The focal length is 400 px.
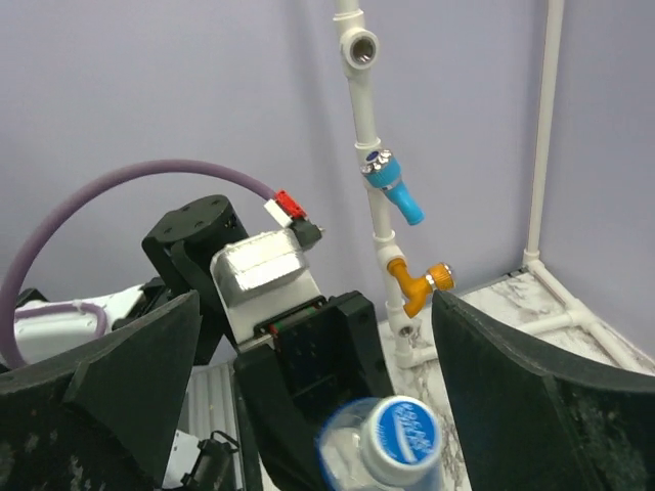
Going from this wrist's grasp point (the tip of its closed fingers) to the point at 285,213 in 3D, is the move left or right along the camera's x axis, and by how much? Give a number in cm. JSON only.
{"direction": "left", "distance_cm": 2.0}

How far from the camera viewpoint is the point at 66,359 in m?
0.088

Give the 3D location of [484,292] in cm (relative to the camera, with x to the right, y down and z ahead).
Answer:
(35.3, 10.0, 91.8)

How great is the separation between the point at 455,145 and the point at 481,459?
727mm

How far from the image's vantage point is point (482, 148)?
0.774 meters

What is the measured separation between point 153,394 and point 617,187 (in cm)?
77.4

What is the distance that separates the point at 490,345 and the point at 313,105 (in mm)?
610

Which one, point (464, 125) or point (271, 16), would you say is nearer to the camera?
point (271, 16)

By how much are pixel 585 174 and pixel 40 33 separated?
2.839 ft

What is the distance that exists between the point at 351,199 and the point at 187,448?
48.3 centimetres

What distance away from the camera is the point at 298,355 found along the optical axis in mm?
240

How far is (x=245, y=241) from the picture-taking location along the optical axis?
203mm

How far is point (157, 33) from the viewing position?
1.763 ft

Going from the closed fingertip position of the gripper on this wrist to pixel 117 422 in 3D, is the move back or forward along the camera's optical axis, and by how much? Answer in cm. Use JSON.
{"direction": "back", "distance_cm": 5.8}

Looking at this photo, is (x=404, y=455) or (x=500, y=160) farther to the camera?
(x=500, y=160)

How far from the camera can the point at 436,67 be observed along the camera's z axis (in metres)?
0.662

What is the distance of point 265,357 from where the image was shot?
0.216m

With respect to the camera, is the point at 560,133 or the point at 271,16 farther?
the point at 560,133

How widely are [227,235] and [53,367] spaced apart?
196mm

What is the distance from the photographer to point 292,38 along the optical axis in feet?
1.919

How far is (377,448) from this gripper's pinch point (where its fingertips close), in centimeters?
6.3

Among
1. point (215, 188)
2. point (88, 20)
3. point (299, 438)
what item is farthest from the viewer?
point (215, 188)

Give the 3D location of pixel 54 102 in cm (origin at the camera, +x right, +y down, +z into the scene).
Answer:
(-37.9, -20.0, 54.5)

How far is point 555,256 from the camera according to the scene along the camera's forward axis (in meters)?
0.875

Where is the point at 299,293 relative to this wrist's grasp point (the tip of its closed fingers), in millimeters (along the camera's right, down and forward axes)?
(-13, 8, 97)

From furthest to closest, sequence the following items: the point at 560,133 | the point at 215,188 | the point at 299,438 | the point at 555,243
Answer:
1. the point at 555,243
2. the point at 560,133
3. the point at 215,188
4. the point at 299,438

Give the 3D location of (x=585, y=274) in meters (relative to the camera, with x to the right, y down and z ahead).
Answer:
(0.516, 0.053, 0.804)
